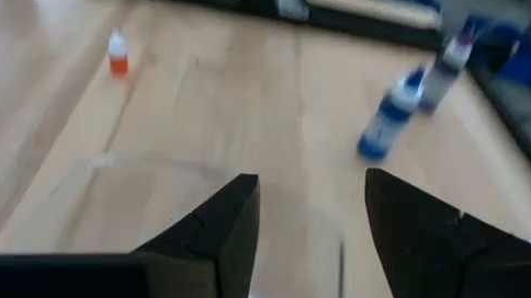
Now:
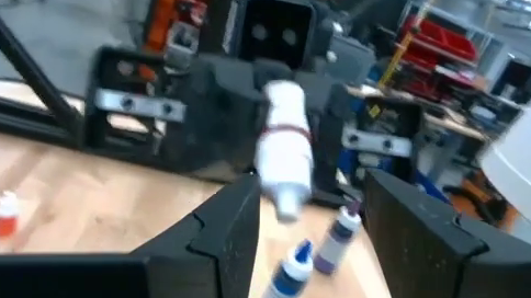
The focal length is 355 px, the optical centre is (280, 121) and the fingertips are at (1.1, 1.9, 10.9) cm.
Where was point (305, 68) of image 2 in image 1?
out of view
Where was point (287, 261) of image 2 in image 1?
[396, 88]
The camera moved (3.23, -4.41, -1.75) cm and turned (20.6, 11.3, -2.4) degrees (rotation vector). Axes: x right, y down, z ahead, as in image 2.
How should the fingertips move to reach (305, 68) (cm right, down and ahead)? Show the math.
Same point in image 1: out of view, so can't triangulate
Depth by eye: about 21.7 cm
Right of the camera = (x - centre x) * depth / focal length = (305 - 280) * 21.7 / 355 = 1.5 cm
Down from the camera = (y - centre y) * depth / focal length = (68 - 121) * 21.7 / 355 = -3.2 cm
Offset = (right, down, depth) - fingertips = (1.5, -3.2, 21.7) - (1.1, 1.9, 10.9) = (0.4, -5.1, 10.8) cm
If I closed now, would that point be between the fingertips? no
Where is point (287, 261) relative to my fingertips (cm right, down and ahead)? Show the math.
Same point in image 1: (396, 88)
Lens distortion: small
Without the rotation = (396, 88) rotated by (-20.6, -11.3, 2.4) degrees = (323, 221)
Shift in y = 221 - 261 = -40 px
Pixels from centre = 221 - 121 = 100 px
Depth = (focal length * move down - pixels from centre * move ahead) / shift = (355 * (-4.41) - 100 * (-1.75)) / (-40) = (-1565.55 - (-175)) / (-40) = -1390.55 / (-40) = 34.8 cm
Right of the camera = (x - centre x) * depth / focal length = (287 - 280) * 34.8 / 355 = 0.7 cm
Down from the camera = (y - centre y) * depth / focal length = (261 - 121) * 34.8 / 355 = 13.7 cm
Offset = (right, down, depth) - fingertips = (0.7, 13.7, 34.8) - (1.1, 1.9, 10.9) = (-0.4, 11.8, 23.9) cm
If I closed now, would that point be between the fingertips? no
